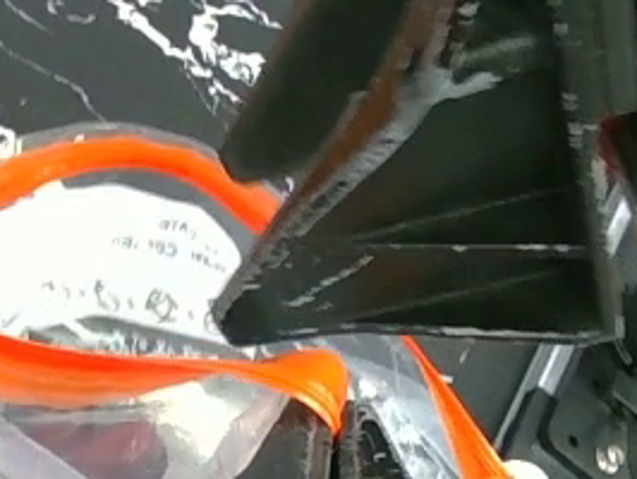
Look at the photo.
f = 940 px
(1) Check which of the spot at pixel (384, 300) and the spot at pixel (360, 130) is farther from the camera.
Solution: spot at pixel (384, 300)
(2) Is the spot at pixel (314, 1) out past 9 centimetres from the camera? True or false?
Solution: true
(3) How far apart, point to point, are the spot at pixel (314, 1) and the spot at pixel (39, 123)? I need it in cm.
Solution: 25.8
